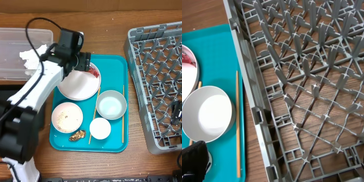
How much lateral travel brings the tool tip in line with the grey dish rack located at (x=353, y=76)?
Answer:
5.6 in to the right
Along the approach axis only, how far from the fingertips to the grey dish rack located at (x=353, y=76)?
Answer:
around 10.1 in
